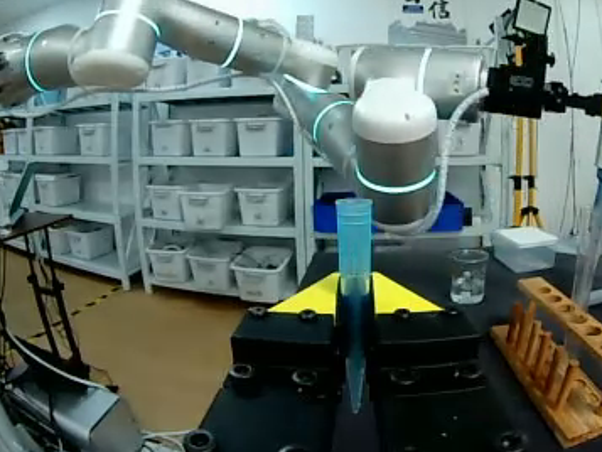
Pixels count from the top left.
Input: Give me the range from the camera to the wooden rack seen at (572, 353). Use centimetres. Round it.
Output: 31 centimetres
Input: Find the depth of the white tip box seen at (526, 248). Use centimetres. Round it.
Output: 62 centimetres
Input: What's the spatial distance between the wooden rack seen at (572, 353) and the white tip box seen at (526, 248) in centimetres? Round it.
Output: 36 centimetres
